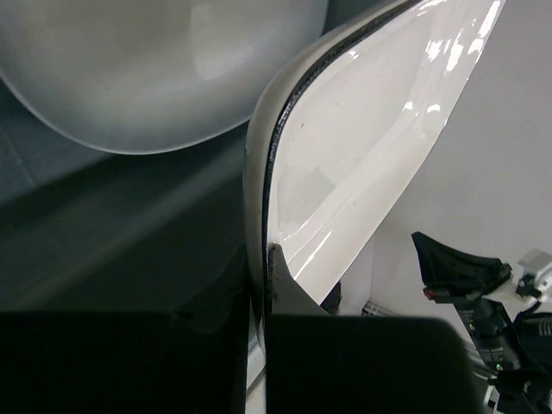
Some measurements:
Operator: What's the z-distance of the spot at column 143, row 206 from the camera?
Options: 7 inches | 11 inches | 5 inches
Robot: 11 inches
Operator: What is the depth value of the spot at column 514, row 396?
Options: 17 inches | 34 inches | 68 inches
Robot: 17 inches
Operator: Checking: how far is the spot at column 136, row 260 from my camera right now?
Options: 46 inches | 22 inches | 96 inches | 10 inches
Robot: 10 inches
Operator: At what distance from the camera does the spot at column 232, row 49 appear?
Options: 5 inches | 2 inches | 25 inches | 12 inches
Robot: 12 inches
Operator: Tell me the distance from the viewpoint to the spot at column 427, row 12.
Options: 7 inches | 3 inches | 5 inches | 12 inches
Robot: 7 inches
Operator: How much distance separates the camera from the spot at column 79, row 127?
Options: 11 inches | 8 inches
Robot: 8 inches
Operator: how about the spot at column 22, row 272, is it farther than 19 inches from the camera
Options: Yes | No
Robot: No
